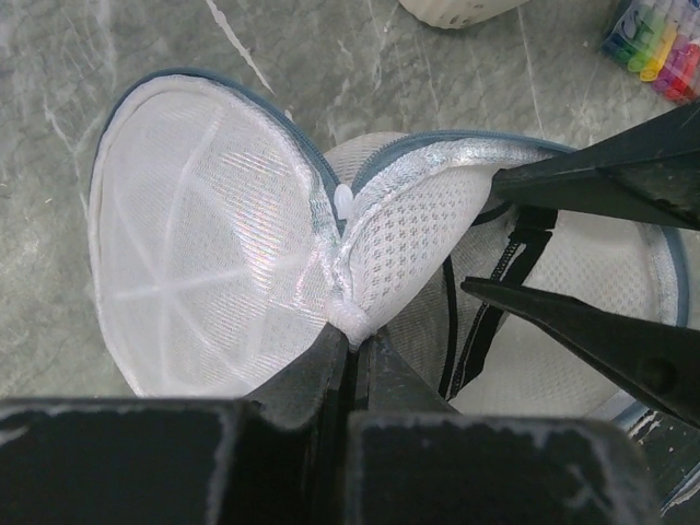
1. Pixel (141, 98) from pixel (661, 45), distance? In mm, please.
~347 millimeters
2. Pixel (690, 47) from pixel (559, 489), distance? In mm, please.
~420 millimeters
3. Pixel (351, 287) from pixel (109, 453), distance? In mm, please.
~96 millimeters
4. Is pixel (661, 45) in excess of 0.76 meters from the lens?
no
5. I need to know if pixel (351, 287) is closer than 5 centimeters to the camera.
no
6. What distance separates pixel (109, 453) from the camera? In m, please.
~0.033 meters
